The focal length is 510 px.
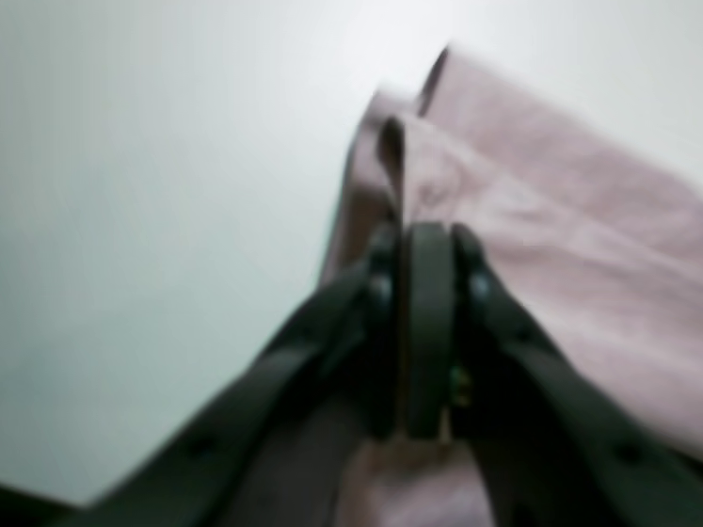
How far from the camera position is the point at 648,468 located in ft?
0.19

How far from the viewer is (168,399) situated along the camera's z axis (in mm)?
158

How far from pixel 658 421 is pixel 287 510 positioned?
138mm

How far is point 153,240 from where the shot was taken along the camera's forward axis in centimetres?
16.2

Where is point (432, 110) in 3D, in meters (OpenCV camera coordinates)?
(0.027, -0.049, 0.167)

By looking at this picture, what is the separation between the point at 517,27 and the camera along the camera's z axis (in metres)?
0.18

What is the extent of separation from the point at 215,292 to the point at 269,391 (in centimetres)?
9.2

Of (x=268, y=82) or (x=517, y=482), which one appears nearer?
(x=517, y=482)

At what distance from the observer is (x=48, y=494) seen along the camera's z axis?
154 mm

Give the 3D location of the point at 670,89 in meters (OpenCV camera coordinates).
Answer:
(0.118, -0.064, 0.179)

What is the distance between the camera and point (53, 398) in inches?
6.13

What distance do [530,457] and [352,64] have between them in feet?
0.45

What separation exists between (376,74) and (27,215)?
0.11 meters

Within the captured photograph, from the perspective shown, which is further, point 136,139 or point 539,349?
point 136,139

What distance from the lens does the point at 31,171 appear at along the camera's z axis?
0.16 meters

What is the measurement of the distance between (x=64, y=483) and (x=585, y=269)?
17.0 centimetres

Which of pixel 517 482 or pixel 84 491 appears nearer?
pixel 517 482

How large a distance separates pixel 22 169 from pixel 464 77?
13.7cm

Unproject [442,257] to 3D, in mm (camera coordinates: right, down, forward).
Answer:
(19, -1, 102)

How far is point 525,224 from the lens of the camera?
0.16m

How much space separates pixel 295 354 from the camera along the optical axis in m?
0.08
